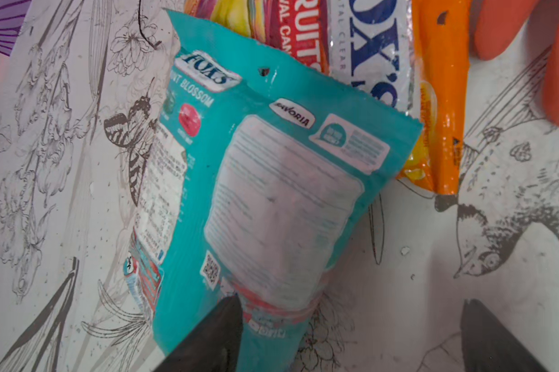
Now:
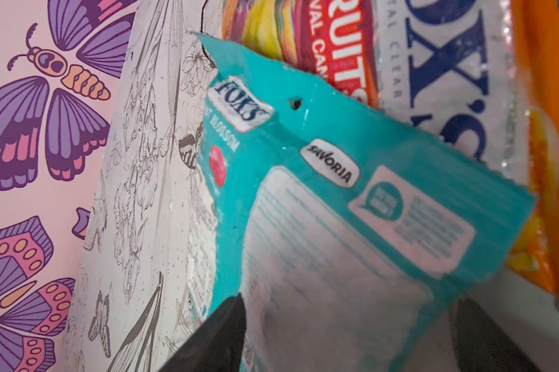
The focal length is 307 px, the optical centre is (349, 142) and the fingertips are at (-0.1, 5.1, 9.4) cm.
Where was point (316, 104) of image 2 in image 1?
[282, 72]
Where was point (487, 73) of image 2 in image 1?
[398, 57]
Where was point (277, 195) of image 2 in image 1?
[252, 135]
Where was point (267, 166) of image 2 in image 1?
[242, 115]
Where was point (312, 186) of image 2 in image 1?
[281, 127]
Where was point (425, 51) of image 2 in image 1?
[361, 40]
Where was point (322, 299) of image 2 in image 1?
[289, 200]
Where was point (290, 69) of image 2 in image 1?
[262, 45]
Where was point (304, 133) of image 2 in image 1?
[270, 94]
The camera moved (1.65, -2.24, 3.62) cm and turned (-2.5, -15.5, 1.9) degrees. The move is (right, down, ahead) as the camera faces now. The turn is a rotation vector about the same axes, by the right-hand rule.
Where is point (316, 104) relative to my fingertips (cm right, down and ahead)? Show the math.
Same point in image 1: (282, 72)
Lens distortion: small
With the camera's turn undone = (282, 72) rotated by (2.5, 15.5, -1.9) degrees = (363, 60)
Shift in x = 363 - 316 = 47 px
Pixels from centre = 363 - 349 = 14 px
Depth = (focal length * move right - pixels from centre * move ahead) / shift = (307 * 1.65 - 14 * 3.62) / 47 = (506.55 - 50.68) / 47 = 455.87 / 47 = 9.7 cm
Right of the camera = (x - centre x) * depth / focal length = (316 - 349) * 9.7 / 307 = -1.0 cm
Down from the camera = (y - centre y) * depth / focal length = (104 - 142) * 9.7 / 307 = -1.2 cm
Offset = (right, down, depth) - fingertips = (-1.0, -1.2, 9.7) - (-0.1, 5.1, 9.4) = (-0.9, -6.3, 0.3) cm
Between the fingers? no
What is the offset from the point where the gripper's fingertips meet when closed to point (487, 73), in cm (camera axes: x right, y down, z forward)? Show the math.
Same point in image 1: (398, 57)
Lens distortion: small, but non-square pixels can throw off triangulation
Depth by eye ~ 7.5 cm
Right of the camera = (x - centre x) * depth / focal length = (487 - 349) * 7.5 / 307 = 3.4 cm
Down from the camera = (y - centre y) * depth / focal length = (73 - 142) * 7.5 / 307 = -1.7 cm
Offset = (right, down, depth) - fingertips = (3.4, -1.7, 7.5) - (-0.1, 5.1, 9.4) = (3.5, -6.8, -1.9) cm
Between the fingers? no
